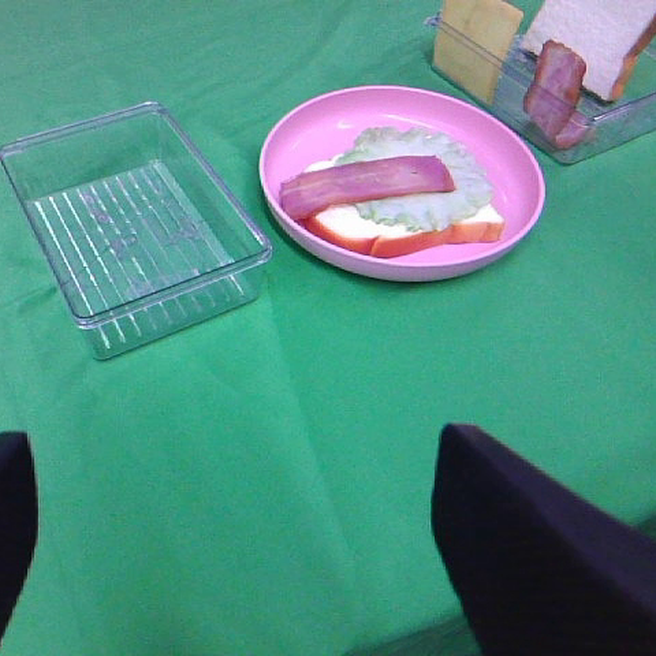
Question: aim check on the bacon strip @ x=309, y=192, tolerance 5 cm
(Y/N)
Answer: N

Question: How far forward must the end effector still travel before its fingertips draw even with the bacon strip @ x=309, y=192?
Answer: 39.8 cm

